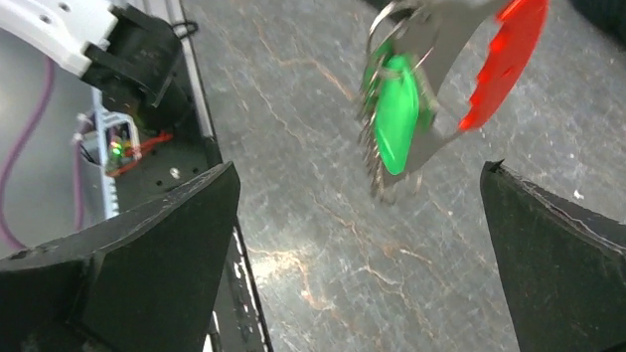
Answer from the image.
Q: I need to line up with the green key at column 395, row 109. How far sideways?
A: Taken left-right from the claw, the green key at column 395, row 109 is located 1.2 cm to the right.
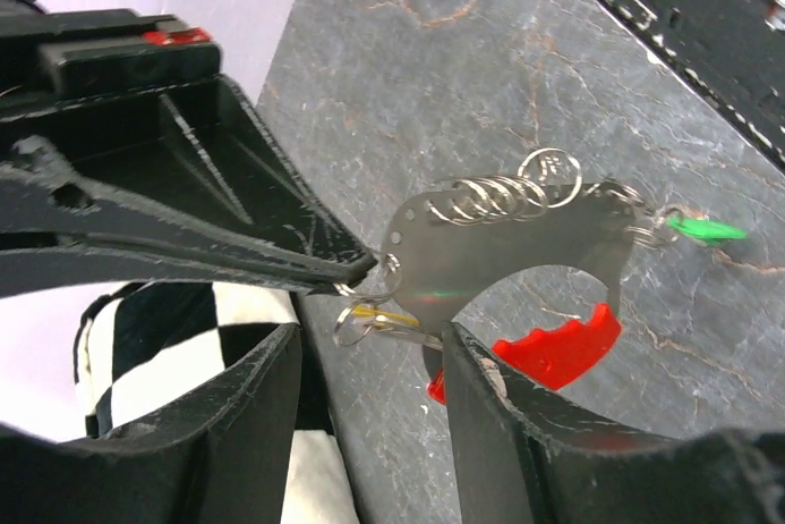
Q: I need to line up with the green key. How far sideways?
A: Taken left-right from the claw, the green key is located 19.2 cm to the right.
